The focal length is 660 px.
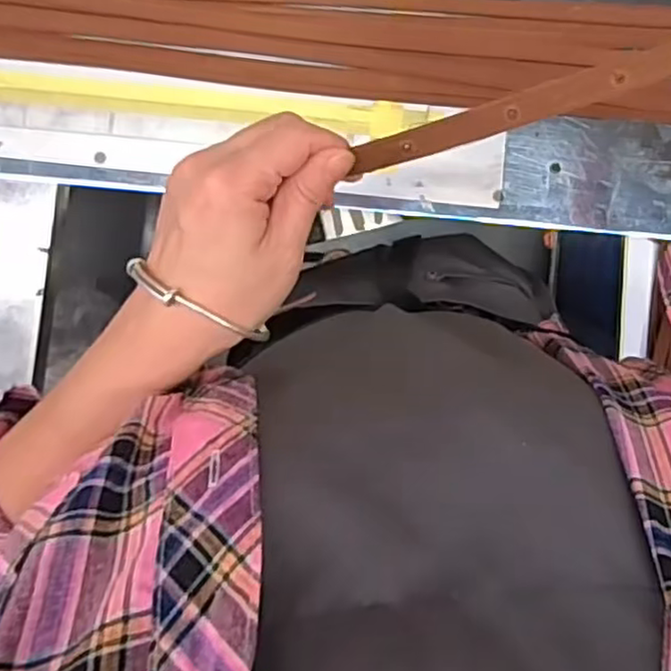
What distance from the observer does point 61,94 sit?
1.848 ft

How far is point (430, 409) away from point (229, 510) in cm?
8.1

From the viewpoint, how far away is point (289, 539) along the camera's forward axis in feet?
0.745

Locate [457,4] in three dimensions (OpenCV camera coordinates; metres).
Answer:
(0.101, -0.277, 0.509)

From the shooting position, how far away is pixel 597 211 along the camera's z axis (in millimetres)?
517

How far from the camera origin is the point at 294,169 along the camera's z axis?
0.287 m

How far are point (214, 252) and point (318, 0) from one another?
350 mm

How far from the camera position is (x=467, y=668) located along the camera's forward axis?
19.3 cm

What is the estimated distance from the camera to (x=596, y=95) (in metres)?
0.264

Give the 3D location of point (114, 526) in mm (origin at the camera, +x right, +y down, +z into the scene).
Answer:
(-65, 57, 245)

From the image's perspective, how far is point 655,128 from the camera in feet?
1.630

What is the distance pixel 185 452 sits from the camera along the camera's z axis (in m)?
0.259

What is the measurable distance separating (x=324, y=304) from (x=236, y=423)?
247 millimetres

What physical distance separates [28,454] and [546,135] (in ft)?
1.345

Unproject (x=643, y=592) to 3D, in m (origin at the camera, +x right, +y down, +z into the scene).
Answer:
(0.098, 0.080, 0.208)

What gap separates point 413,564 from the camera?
222 mm

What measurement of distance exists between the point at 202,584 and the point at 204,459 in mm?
47
